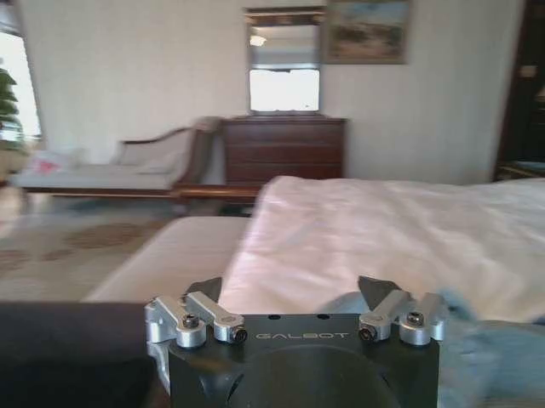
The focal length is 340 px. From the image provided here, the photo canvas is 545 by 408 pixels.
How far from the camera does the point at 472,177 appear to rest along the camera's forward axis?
11.609 feet

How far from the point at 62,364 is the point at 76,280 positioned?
165.6 cm

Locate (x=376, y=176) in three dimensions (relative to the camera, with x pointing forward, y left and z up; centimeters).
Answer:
(361.1, -110.9, 34.8)

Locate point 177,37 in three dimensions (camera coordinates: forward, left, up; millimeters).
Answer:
(3343, 965, 1718)

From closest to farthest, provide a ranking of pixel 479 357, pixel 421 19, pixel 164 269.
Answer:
pixel 479 357 → pixel 164 269 → pixel 421 19

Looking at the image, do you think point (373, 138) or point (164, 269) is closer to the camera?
point (164, 269)

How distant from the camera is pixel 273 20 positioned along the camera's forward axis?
126.01 inches

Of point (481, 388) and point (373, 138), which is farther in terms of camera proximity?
point (373, 138)

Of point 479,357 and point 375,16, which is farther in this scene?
point 375,16

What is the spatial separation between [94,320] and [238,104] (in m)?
3.21

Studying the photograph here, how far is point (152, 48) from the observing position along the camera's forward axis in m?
3.39

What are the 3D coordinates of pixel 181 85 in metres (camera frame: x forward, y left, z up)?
(3.472, 0.955, 1.283)

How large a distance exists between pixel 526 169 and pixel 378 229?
70.20 inches

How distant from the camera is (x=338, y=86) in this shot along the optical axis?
3.38 metres

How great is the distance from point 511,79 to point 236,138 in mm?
2655

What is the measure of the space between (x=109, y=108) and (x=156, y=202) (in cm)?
114.4

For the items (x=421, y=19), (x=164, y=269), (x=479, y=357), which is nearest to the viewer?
(x=479, y=357)

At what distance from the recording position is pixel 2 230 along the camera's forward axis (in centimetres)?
277.6

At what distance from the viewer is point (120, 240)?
8.452ft

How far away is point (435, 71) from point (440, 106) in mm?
343

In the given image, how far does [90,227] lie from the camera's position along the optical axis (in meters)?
2.85

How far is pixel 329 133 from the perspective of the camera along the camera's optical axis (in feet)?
10.01

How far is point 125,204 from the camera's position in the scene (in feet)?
11.47
